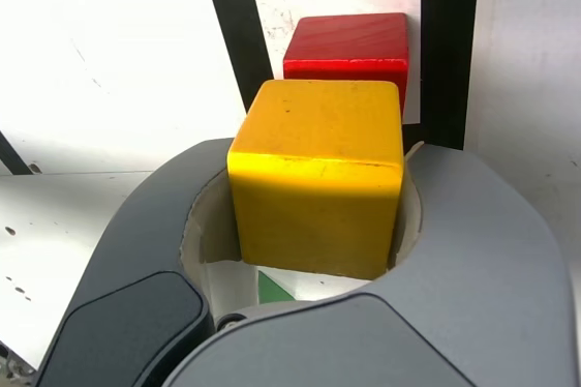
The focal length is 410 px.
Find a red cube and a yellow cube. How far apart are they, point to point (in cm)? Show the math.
Red cube: pixel (338, 47), depth ~ 13.4 cm
Yellow cube: pixel (315, 157), depth ~ 8.9 cm
Difference across the image ~ 4.2 cm
Depth difference = 13.4 - 8.9 = 4.5 cm
Total distance = sqrt(difference across the image**2 + depth difference**2) = sqrt(4.2**2 + 4.5**2) = 6.2 cm
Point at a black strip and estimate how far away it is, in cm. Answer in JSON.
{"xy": [17, 164], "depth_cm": 27.7}
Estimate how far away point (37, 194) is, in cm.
29.6
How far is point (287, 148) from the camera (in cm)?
9.3
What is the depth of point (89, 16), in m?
0.186
